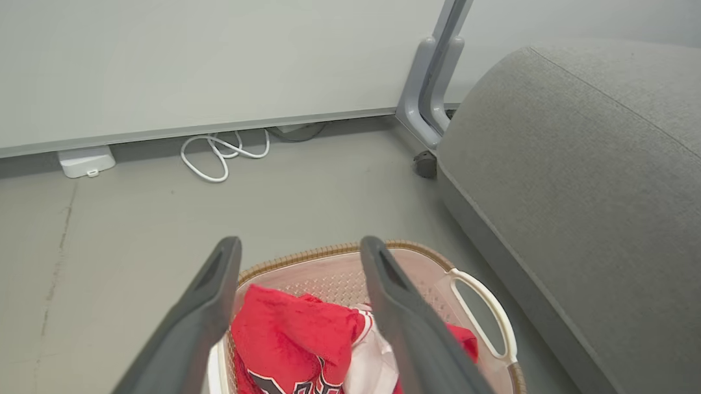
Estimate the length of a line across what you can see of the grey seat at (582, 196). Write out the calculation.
Real span ≈ 46.8 cm
Edge pixels: (582, 41), (582, 392)
Span in pixels = 392 - 41 = 351 px
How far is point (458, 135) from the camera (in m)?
0.530
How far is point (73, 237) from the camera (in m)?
0.526
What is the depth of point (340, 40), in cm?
60.3
